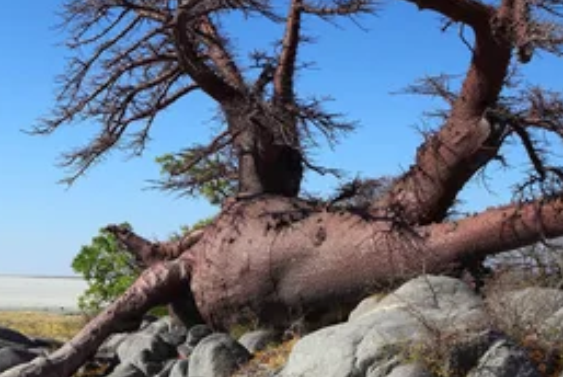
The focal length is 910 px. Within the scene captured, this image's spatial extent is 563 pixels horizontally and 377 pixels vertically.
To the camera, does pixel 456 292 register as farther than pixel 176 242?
No

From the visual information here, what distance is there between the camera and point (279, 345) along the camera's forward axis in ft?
34.5

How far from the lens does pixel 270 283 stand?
427 inches

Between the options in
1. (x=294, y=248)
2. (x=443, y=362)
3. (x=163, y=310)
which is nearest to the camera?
(x=443, y=362)

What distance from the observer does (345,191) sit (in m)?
11.8

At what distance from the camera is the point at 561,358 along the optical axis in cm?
777

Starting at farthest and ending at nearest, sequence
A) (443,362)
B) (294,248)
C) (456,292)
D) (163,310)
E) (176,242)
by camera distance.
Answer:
(163,310) > (176,242) > (294,248) > (456,292) > (443,362)

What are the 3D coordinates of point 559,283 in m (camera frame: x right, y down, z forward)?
(2.73, 0.94, 9.15)

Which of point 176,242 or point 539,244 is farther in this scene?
point 176,242

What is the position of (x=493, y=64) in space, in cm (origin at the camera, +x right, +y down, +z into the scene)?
(223, -131, 973)

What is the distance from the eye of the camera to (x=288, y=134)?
1120cm

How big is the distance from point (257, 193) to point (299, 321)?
206cm

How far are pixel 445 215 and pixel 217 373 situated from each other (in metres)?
3.22

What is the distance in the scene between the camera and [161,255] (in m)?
12.8

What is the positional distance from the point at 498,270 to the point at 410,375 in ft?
11.8

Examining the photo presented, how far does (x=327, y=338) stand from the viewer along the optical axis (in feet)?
26.3

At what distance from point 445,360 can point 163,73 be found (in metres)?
6.29

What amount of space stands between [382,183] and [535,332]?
14.6ft

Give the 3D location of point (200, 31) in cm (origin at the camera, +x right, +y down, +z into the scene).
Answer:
(-108, -209, 1210)

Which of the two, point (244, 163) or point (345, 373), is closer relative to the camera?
point (345, 373)

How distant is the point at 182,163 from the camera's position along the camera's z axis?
12625 millimetres

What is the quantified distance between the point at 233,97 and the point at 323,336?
455cm

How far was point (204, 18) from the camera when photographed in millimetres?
12072
